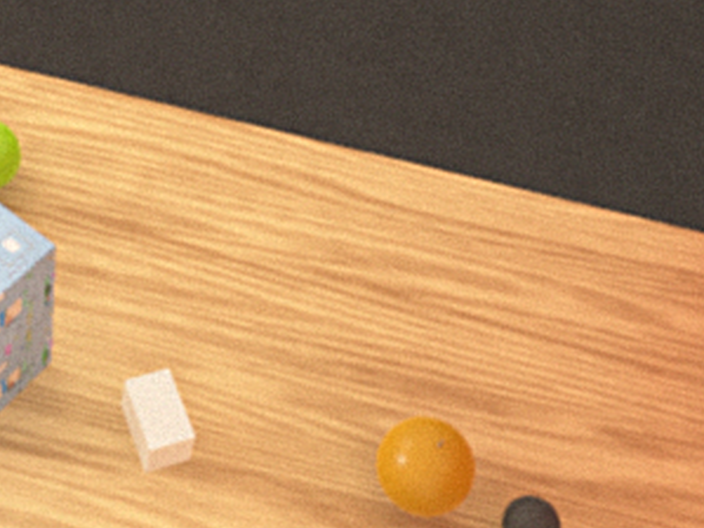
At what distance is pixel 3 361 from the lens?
80.6 centimetres

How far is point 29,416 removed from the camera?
86.6cm

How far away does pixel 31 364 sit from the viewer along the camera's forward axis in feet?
2.821

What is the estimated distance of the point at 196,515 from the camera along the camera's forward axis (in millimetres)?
856

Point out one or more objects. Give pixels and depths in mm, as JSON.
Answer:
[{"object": "block", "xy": [156, 420], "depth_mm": 846}]

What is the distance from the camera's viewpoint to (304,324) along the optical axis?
0.976 metres
